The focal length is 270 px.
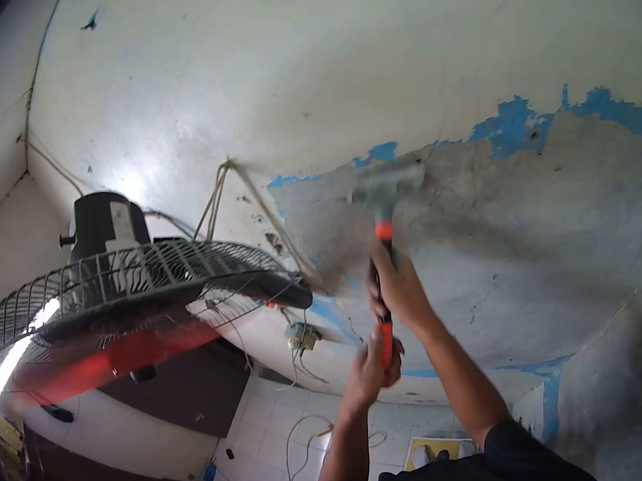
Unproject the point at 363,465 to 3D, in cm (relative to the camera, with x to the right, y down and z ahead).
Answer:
(6.6, 39.8, 34.2)

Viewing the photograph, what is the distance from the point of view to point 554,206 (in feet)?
0.88

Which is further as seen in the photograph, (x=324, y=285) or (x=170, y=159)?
(x=324, y=285)

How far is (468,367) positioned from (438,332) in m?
0.08

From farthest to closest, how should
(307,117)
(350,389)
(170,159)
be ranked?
(170,159), (350,389), (307,117)

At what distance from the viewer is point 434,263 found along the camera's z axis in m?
0.43

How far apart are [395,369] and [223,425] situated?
251.8cm

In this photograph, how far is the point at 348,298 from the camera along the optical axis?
59.5 centimetres

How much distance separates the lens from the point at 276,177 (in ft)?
1.28

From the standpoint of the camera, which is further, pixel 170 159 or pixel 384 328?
pixel 170 159

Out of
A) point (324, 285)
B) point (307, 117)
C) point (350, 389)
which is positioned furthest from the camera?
point (324, 285)

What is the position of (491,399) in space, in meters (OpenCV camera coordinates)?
(0.239, 0.229, 0.272)

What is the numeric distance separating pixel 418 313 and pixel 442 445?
1424 mm

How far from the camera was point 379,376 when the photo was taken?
13.28 inches

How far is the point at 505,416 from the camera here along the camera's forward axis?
0.26 metres

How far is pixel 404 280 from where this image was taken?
31.5cm

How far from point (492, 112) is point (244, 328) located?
1.18m

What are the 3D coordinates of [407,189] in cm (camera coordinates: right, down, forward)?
(10.5, -6.3, 31.3)

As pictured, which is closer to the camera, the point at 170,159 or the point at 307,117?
the point at 307,117

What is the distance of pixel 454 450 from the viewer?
3.208ft

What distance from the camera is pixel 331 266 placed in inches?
20.34

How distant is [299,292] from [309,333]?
0.26m

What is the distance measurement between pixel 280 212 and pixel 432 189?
0.24m
